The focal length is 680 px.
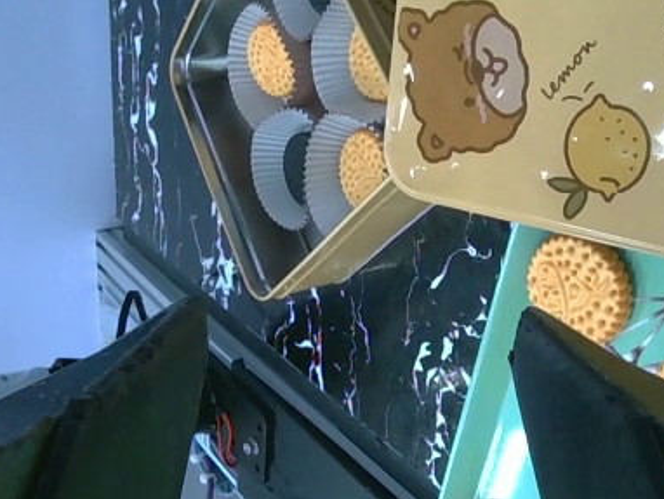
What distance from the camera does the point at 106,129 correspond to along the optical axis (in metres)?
0.797

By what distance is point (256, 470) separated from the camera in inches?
22.57

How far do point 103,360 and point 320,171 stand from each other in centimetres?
28.9

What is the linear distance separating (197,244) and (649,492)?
1.819 ft

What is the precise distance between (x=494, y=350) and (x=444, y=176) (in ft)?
0.334

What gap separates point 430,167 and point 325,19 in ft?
0.425

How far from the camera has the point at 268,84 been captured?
433mm

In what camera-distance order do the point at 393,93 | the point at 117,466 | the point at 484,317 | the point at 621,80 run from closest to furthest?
the point at 117,466 → the point at 621,80 → the point at 393,93 → the point at 484,317

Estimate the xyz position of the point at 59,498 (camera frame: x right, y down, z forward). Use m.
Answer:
(-0.032, 0.029, 0.082)

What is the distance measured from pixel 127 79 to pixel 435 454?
48.1 cm

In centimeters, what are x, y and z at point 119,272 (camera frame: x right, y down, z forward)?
(-24.3, 2.6, 79.2)

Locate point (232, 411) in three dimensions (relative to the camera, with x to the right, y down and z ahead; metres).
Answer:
(-0.084, 0.137, 0.587)

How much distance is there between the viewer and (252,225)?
0.438 m

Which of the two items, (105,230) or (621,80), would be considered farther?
(105,230)

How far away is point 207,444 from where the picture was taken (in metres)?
0.665

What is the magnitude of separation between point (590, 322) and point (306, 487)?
12.25 inches

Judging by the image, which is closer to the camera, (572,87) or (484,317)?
(572,87)

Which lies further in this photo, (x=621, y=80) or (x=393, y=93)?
(x=393, y=93)

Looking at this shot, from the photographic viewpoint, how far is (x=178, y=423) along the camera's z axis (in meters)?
0.131

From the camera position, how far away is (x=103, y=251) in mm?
826

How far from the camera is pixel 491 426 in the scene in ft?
1.131

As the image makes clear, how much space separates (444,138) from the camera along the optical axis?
0.262 metres

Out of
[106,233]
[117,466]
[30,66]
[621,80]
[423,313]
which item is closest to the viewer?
[117,466]
